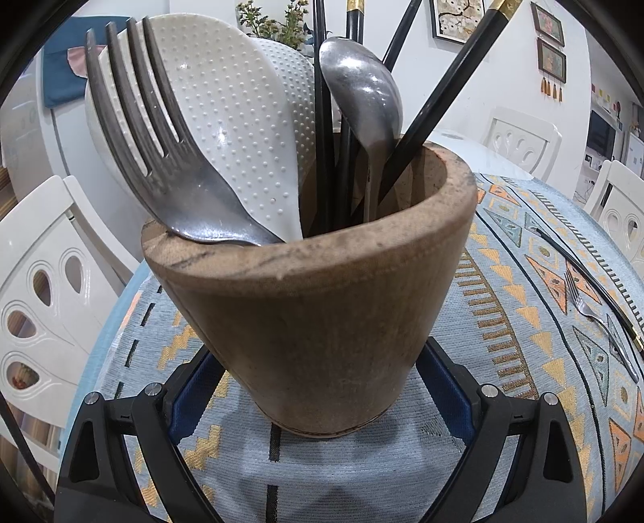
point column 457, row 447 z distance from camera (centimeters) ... 9.4
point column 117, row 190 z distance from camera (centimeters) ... 67.5
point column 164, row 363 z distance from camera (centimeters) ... 14.6
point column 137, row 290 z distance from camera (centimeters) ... 20.3
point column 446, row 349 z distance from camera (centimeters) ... 14.4
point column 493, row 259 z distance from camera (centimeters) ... 20.4
